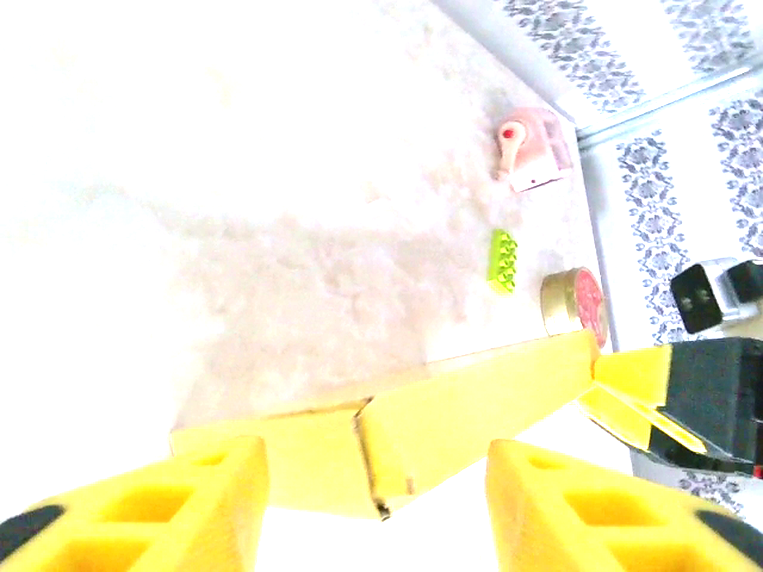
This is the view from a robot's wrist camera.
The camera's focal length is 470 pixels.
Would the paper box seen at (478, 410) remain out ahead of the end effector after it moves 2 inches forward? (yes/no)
yes
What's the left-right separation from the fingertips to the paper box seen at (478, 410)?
right 1.5 inches
